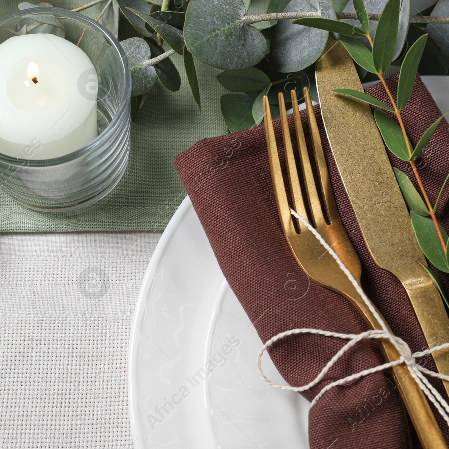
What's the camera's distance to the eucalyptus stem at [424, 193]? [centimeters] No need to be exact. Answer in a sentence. Looking through the camera, the eucalyptus stem at [424, 193] is about 29 cm away.
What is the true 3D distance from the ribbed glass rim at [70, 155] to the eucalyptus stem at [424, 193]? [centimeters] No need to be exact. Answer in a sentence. The direct distance between the ribbed glass rim at [70, 155] and the eucalyptus stem at [424, 193] works out to 14 cm.
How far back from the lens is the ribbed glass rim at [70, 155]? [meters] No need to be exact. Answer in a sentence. The ribbed glass rim at [70, 155] has a depth from the camera of 0.29 m.
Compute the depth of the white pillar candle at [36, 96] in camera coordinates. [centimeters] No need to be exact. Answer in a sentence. The white pillar candle at [36, 96] appears at a camera distance of 30 cm.
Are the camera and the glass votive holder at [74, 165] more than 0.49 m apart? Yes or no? no
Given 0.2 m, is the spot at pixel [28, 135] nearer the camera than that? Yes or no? no
